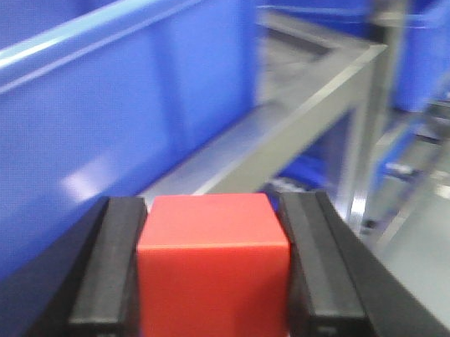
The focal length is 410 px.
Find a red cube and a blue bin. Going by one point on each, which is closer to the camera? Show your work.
Red cube: pixel (212, 270), depth ≈ 9.0 cm
Blue bin: pixel (80, 94), depth ≈ 26.6 cm
Depths: 9.0 < 26.6
Closer: red cube
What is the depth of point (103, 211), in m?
0.102
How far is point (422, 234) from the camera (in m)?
1.304
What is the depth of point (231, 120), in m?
0.392
